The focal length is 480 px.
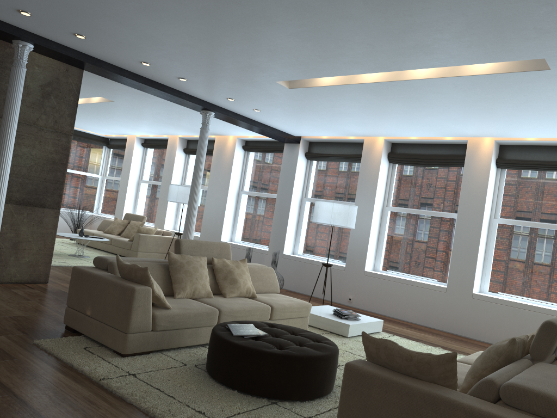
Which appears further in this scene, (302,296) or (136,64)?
(302,296)

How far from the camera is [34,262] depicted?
20.5 ft

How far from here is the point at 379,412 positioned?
8.01ft

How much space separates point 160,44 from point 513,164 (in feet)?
17.6

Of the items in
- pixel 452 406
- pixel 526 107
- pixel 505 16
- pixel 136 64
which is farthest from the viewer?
pixel 136 64

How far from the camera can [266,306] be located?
203 inches

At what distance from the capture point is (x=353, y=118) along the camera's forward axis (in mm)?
7266

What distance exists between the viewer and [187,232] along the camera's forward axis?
7815 millimetres

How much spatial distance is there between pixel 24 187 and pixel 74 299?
7.94ft

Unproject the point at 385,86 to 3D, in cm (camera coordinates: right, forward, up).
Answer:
(122, 552, 140)

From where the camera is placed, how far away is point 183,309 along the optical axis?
4326 mm

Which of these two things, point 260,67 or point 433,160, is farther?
point 433,160

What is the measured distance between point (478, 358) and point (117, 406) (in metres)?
2.27

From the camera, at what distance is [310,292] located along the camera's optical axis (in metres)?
9.05

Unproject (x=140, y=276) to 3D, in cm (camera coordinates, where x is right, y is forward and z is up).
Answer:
(-114, 399, -56)

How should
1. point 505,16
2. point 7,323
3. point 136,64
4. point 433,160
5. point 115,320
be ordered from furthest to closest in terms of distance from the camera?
point 433,160, point 136,64, point 7,323, point 115,320, point 505,16

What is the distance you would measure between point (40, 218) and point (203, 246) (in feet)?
8.04

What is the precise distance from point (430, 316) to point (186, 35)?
550 centimetres

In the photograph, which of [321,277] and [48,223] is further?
[321,277]

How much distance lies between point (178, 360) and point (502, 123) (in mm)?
5011

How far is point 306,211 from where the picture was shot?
974 cm

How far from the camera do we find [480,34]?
3.84m

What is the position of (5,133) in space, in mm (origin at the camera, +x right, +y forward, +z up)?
(-3149, 5569, 876)
